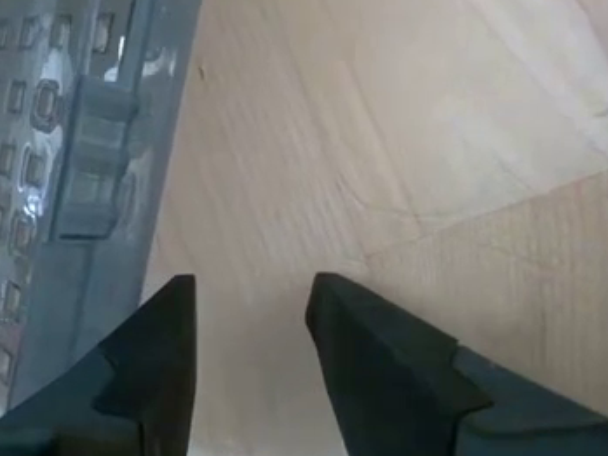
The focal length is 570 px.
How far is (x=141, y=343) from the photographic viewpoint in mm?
72

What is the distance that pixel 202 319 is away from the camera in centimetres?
11.7

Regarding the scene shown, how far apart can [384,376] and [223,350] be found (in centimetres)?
4.4

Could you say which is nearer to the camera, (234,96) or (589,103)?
(589,103)

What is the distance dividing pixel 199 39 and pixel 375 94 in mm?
42

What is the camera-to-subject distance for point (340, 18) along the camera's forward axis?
0.337ft

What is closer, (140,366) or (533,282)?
(140,366)

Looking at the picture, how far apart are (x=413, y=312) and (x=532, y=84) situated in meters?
0.040

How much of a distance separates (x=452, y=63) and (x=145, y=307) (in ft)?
0.203

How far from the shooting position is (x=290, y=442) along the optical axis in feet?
0.359

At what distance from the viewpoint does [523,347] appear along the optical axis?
0.296 feet

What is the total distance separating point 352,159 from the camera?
10.2 cm

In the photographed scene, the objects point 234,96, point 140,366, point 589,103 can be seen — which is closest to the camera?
point 140,366

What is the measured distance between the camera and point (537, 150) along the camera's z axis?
9.0 cm

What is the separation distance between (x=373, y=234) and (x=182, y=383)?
1.63 inches

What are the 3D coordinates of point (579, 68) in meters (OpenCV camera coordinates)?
(0.039, -0.023, 0.087)

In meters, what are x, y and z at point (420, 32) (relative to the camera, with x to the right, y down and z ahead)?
(0.019, -0.033, 0.097)

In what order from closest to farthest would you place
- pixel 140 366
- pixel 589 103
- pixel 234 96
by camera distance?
1. pixel 140 366
2. pixel 589 103
3. pixel 234 96

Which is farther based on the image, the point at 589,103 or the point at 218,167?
the point at 218,167

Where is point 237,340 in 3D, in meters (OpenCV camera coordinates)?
(-0.014, 0.023, 0.114)

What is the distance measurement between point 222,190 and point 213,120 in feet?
0.049

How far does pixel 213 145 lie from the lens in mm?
117

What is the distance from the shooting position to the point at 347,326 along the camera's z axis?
9.2 cm
